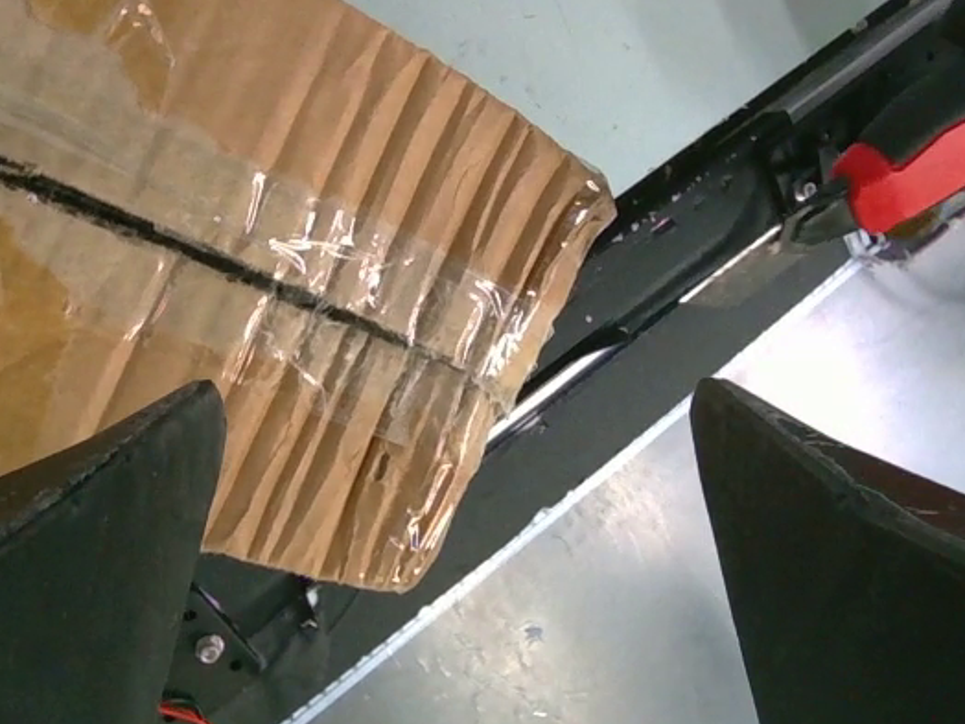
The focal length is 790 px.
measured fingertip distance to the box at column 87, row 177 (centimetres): 9
